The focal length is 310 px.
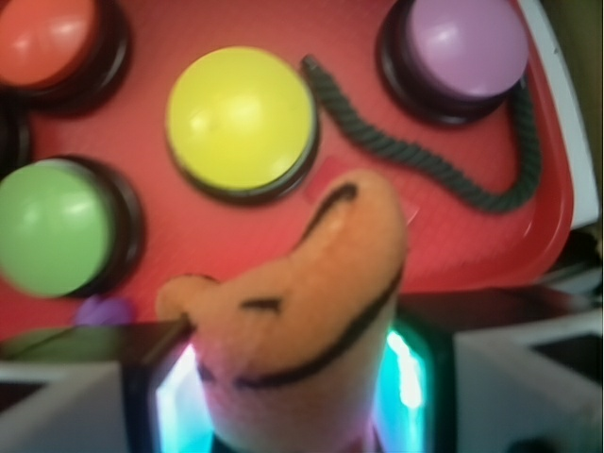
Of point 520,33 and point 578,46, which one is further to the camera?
point 578,46

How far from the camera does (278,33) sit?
180mm

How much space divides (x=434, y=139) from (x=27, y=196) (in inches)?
8.89

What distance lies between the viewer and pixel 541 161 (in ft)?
0.582

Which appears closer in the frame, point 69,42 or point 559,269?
point 69,42

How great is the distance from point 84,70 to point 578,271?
13.06 inches

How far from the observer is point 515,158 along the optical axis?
7.39 inches

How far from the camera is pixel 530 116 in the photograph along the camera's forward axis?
6.89 inches

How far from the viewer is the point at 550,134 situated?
0.173m

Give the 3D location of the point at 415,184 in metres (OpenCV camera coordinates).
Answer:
(0.078, -0.028, 0.187)

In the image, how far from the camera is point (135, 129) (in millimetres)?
181

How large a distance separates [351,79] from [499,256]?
143 millimetres

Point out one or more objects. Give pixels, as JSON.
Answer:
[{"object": "small plush tiger", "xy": [302, 302]}]

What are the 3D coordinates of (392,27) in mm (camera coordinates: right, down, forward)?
(57, -110, 161)

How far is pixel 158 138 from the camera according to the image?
18.2 cm

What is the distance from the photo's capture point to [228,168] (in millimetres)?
149

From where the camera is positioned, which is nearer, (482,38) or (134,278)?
(482,38)
